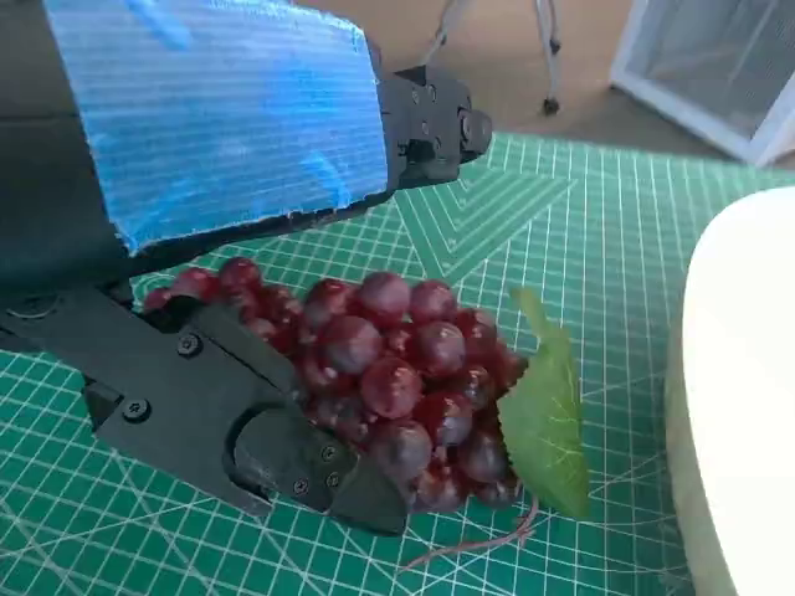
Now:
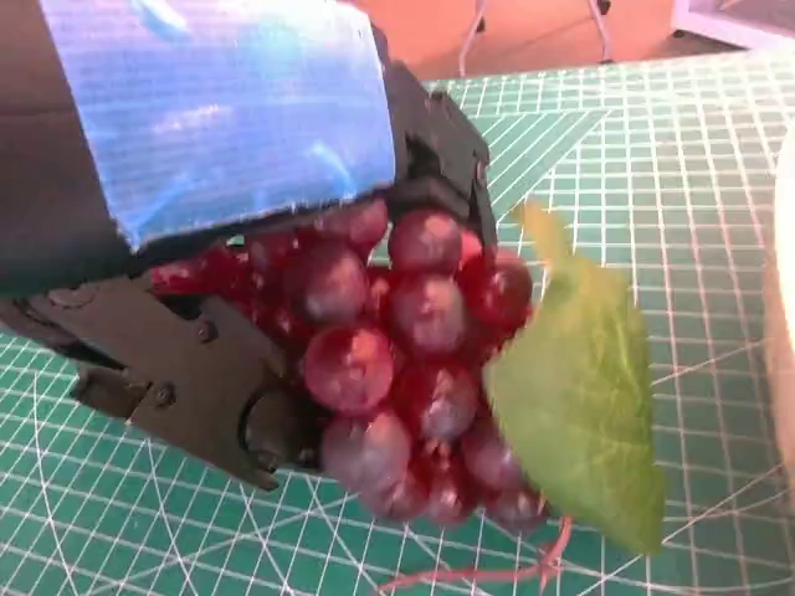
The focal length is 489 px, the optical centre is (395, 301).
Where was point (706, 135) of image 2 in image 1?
[639, 217]
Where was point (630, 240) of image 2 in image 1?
[581, 288]
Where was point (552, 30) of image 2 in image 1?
[506, 59]
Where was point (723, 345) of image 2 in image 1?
[635, 373]
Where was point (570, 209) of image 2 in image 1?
[540, 257]
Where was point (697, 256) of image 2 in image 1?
[625, 308]
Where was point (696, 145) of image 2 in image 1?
[632, 223]
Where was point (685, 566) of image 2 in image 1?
[599, 510]
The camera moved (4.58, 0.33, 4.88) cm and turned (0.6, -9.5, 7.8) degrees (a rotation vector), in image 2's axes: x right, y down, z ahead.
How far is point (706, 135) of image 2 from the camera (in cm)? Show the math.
Same point in image 1: (639, 217)
Lens distortion: small
Without the rotation = (639, 217) rotated by (-0.6, 9.5, -7.8) degrees = (734, 172)
Parallax in y = 172 - 135 = 37 px
Pixels from centre = 172 - 301 = -129 px
Depth = (focal length · move down - pixels from centre · move ahead) / parallax = (489 · 0.33 - (-129) · 4.88) / 37 = (161.37 - (-629.52)) / 37 = 790.89 / 37 = 21.4 cm
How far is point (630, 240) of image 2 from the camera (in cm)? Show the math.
Same point in image 1: (581, 288)
Lens distortion: small
Without the rotation = (581, 288) rotated by (-0.6, 9.5, -7.8) degrees = (677, 259)
Parallax in x = 677 - 630 = 47 px
Pixels from centre = 677 - 395 = 282 px
Depth = (focal length · move right - pixels from centre · move ahead) / parallax = (489 · 4.58 - 282 · 4.88) / 47 = (2239.62 - 1376.16) / 47 = 863.46 / 47 = 18.4 cm
